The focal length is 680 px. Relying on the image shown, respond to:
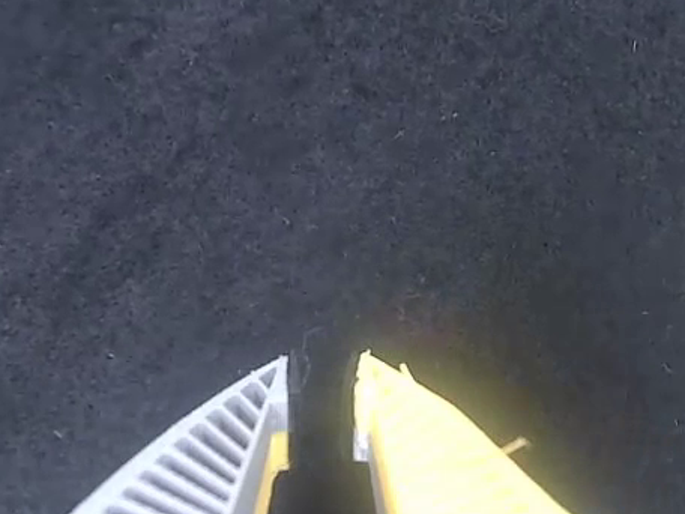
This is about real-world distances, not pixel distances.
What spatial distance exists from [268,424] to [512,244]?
0.278ft

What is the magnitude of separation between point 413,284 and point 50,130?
3.41 inches

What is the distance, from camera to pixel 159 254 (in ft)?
0.49

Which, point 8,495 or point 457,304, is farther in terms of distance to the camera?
point 457,304

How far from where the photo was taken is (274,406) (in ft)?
0.39

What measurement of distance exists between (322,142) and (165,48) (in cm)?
3.9

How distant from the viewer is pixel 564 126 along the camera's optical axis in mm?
177

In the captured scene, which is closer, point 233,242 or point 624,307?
point 233,242

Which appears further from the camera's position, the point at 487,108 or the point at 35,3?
the point at 487,108

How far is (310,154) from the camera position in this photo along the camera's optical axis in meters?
0.16

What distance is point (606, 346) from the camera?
0.17 metres

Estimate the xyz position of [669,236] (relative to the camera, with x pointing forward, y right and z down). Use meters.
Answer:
(0.182, 0.088, -0.005)

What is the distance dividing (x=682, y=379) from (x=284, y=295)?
0.11 m

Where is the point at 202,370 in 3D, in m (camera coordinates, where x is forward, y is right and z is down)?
(0.150, -0.031, 0.025)

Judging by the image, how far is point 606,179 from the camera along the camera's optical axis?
0.587ft

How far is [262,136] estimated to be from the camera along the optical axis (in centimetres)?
15.8

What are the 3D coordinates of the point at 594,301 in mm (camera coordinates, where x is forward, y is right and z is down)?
(175, 65, 11)

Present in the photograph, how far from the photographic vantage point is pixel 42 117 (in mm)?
147

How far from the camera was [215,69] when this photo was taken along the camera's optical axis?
15.6cm

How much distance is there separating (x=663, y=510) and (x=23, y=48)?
18.8 centimetres

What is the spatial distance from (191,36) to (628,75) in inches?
4.47
